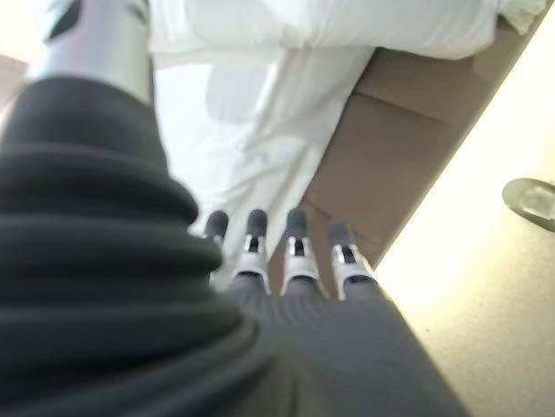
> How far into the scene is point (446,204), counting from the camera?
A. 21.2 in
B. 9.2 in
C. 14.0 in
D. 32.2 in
A
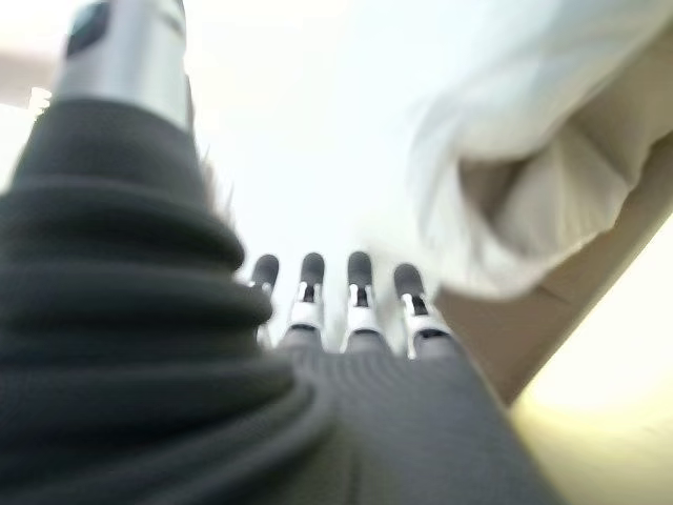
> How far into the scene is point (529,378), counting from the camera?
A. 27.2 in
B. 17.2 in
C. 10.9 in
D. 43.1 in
B
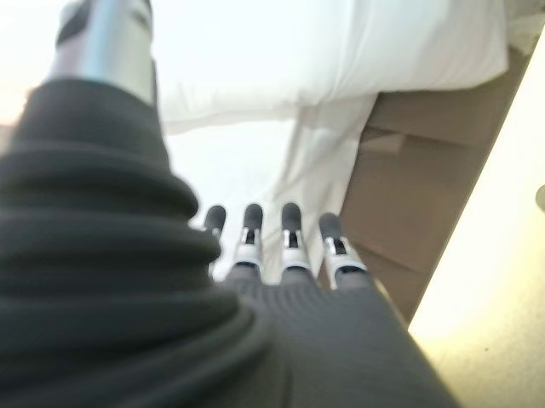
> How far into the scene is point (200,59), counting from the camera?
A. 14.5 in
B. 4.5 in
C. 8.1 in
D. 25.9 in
A
